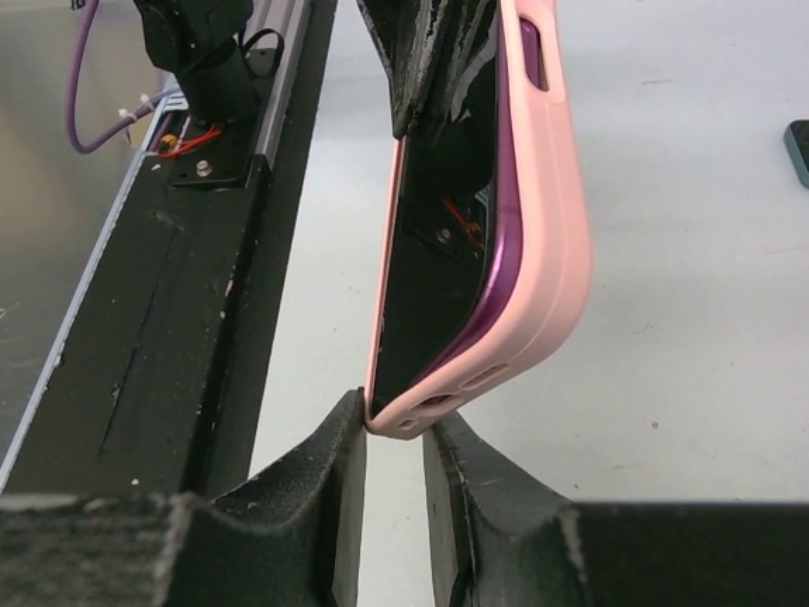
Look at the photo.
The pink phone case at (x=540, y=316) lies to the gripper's right.
